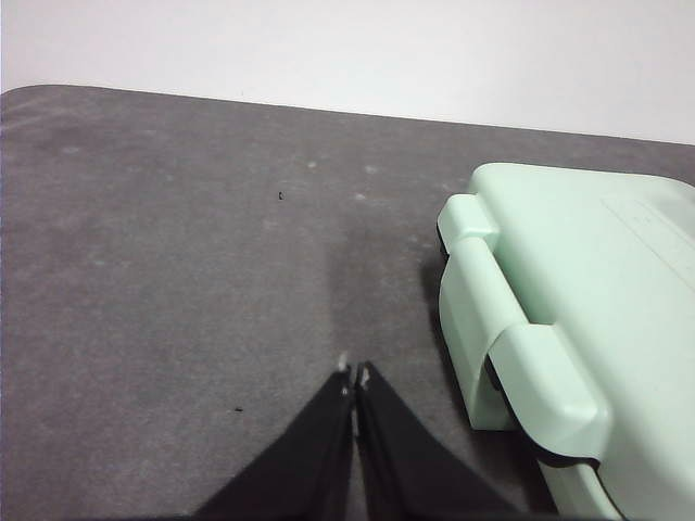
Q1. Depth reading at the point at (679, 377), in centimetres?
A1. around 17.8 centimetres

Q2. Guess how far the grey table near (164, 272) is from the lens. Answer in centimetres.
A2. around 33.4 centimetres

Q3. Which one's further back, the point at (457, 408) or the point at (623, 107)?
A3. the point at (623, 107)

Q4. how far apart the grey table near (164, 272) and the point at (679, 377)
Answer in centimetres.
A4. around 29.3 centimetres

Q5. What's the range from the camera to the point at (433, 167), in centimetres?
A5. around 55.4 centimetres

Q6. Give the depth of the point at (320, 368) relative to the camera. Answer in centimetres.
A6. around 27.8 centimetres

Q7. Tell me the distance between the camera and the point at (19, 472). Answer in centimetres.
A7. around 20.8 centimetres

